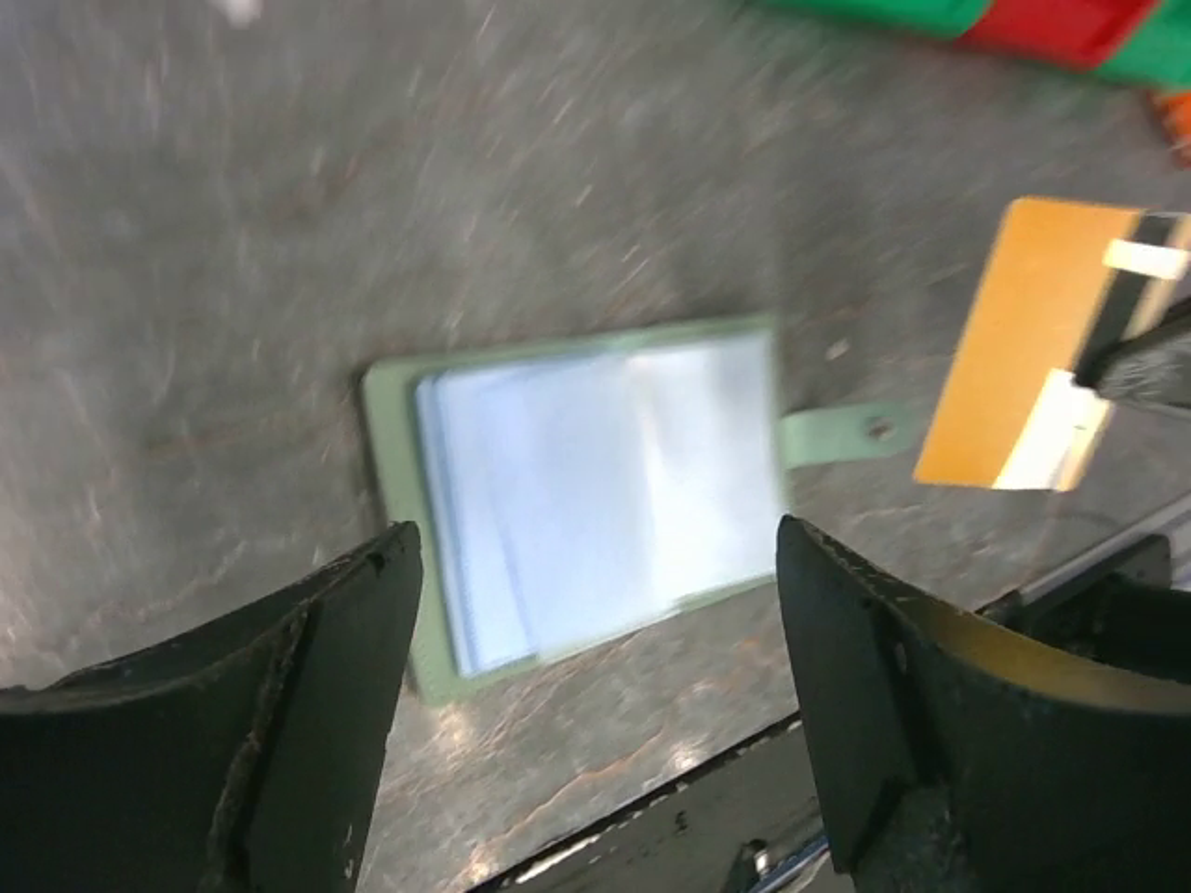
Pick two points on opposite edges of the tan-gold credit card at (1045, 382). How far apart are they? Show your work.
Real size ~ 8.4 cm
Edge pixels: (1009, 488), (1107, 207)
Apparent size = sqrt((1107 - 1009)**2 + (488 - 207)**2) = 298 px
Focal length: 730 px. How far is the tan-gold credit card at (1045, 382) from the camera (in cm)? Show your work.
Depth = focal length * real size / apparent size = 730 * 8.4 / 298 = 20.6 cm
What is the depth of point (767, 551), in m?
0.290
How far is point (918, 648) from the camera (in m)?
0.085
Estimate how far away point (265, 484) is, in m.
0.198
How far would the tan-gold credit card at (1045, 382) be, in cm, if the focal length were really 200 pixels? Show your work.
Depth = focal length * real size / apparent size = 200 * 8.4 / 298 = 5.6 cm
